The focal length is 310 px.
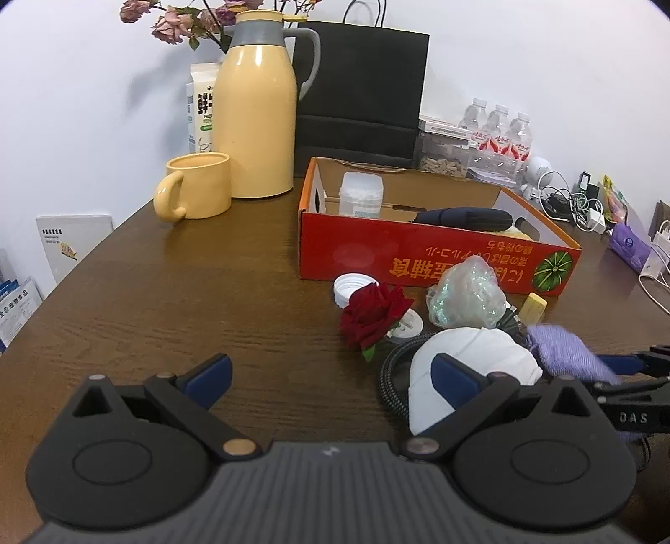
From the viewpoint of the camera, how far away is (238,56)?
359mm

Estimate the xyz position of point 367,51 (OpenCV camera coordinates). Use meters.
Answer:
(0.063, -0.422, 0.466)

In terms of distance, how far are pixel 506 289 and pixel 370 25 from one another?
604mm

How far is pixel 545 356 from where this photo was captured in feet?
0.709

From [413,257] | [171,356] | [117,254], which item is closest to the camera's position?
[171,356]

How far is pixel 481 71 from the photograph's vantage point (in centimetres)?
54.9

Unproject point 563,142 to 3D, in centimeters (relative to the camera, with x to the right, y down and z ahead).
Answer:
(62.6, -37.0, 61.9)

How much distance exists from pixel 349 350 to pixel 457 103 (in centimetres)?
65.0

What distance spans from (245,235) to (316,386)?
23.0cm

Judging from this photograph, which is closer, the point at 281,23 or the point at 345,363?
the point at 345,363

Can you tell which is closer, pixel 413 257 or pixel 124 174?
pixel 413 257

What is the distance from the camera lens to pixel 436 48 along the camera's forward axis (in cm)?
53.0

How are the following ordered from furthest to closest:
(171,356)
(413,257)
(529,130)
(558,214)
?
(558,214), (529,130), (413,257), (171,356)

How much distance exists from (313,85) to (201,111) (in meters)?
0.212

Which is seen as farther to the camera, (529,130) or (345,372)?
(529,130)

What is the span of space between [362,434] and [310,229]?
6.72 inches

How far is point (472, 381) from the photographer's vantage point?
101 mm

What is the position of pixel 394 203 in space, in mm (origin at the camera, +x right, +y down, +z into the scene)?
(99, -121, 487)

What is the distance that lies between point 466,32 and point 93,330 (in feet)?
2.771

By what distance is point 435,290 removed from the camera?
0.259 meters

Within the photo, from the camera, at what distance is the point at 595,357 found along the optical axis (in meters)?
0.187

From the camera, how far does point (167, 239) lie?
0.351 meters

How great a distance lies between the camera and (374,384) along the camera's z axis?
0.678 ft
